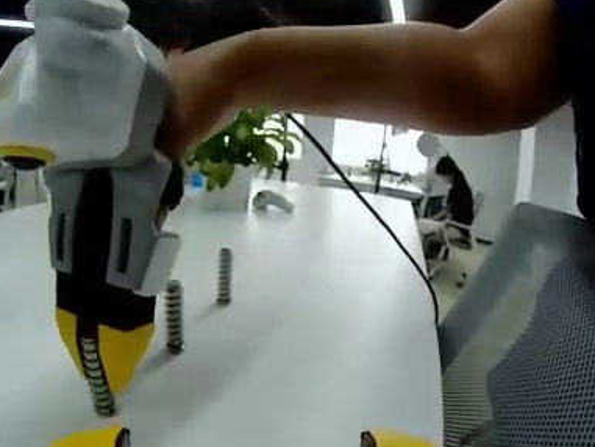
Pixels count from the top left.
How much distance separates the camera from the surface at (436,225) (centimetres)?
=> 321.3
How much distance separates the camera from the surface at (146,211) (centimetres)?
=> 13.9
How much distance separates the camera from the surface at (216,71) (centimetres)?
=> 16.8
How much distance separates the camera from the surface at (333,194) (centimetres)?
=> 159.2
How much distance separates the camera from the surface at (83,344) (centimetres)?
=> 14.6
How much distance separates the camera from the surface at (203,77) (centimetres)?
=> 16.3
